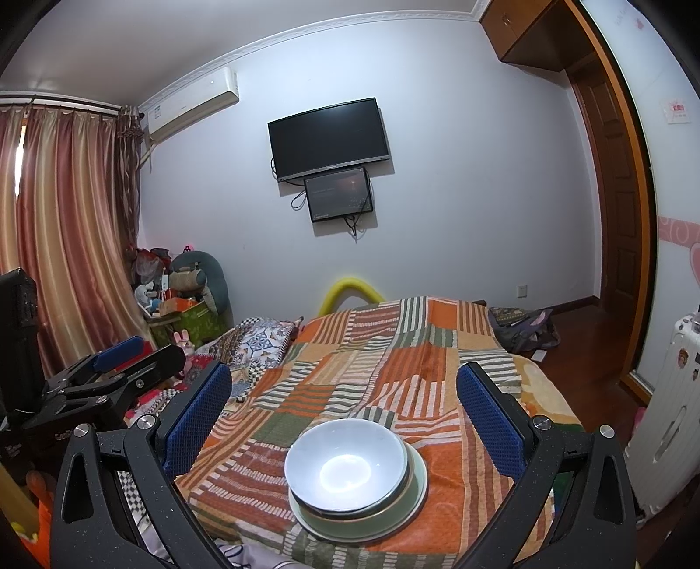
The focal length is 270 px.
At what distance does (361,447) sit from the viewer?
0.324 metres

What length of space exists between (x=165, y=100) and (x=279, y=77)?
99.0cm

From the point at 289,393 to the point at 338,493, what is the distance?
1.284 ft

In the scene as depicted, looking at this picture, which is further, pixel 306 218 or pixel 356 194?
pixel 306 218

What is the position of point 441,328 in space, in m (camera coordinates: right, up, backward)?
(0.308, -0.114, -0.798)

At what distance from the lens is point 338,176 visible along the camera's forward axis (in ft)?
5.072

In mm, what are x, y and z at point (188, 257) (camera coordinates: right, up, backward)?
(-1141, 252, -1764)

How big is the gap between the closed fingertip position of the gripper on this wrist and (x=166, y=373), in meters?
0.108

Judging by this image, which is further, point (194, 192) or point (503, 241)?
point (194, 192)

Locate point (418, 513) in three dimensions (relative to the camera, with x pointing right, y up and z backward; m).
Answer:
(0.094, -0.278, -0.243)

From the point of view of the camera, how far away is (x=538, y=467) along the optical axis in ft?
0.163

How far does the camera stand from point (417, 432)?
393 millimetres

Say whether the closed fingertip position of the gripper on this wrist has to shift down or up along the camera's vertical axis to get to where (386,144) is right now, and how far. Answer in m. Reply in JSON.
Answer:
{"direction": "up", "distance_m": 0.939}

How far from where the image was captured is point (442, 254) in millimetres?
1676

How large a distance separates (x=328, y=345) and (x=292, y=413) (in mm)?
403

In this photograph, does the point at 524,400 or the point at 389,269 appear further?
the point at 389,269

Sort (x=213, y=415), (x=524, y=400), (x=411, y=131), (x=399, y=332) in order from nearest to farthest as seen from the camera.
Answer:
1. (x=213, y=415)
2. (x=524, y=400)
3. (x=399, y=332)
4. (x=411, y=131)

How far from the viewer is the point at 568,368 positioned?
1.109m

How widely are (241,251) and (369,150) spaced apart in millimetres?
1103

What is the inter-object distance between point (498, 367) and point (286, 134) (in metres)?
1.692

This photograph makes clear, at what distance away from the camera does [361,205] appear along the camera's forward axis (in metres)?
1.580

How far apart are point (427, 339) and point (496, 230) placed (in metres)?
1.311

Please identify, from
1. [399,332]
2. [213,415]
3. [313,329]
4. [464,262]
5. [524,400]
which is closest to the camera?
[213,415]

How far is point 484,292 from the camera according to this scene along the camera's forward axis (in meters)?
1.711

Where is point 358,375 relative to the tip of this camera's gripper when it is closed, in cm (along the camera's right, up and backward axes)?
(3.7, -17.0, -51.0)

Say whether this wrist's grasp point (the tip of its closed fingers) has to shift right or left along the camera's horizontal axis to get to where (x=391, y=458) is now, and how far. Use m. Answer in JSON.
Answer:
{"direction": "right", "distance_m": 0.059}

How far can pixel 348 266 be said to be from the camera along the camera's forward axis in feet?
5.799
